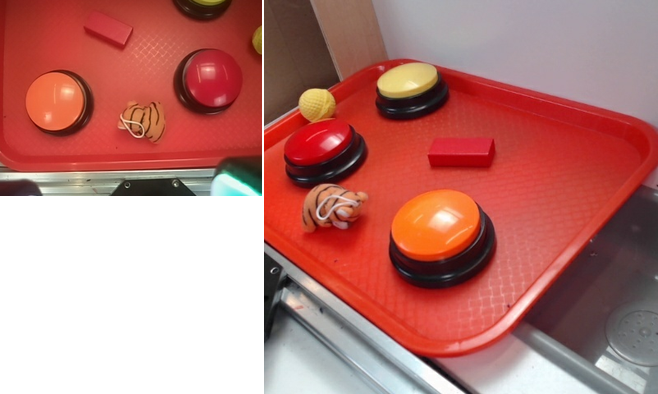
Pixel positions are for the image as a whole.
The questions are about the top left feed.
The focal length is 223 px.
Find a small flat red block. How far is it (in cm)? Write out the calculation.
Pixel: (108, 27)
Opposite edges: (86, 20), (127, 38)
Apparent span = sqrt((127 - 86)**2 + (38 - 20)**2) = 45 px
Actual span ~ 6.1 cm
Distance from the camera = focal length * actual span / apparent span = 223 * 6.1 / 45 = 30.2 cm
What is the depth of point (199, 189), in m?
0.290
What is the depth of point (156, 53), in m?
0.300
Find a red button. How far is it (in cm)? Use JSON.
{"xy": [208, 80], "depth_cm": 26.7}
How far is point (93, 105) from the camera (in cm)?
29.6
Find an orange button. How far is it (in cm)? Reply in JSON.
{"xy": [57, 102], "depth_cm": 26.5}
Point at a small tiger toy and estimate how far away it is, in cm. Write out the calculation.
Pixel: (142, 120)
Opposite edges: (138, 136), (148, 104)
Apparent span = sqrt((148 - 138)**2 + (136 - 104)**2) = 34 px
Actual span ~ 4.2 cm
Distance from the camera = focal length * actual span / apparent span = 223 * 4.2 / 34 = 27.5 cm
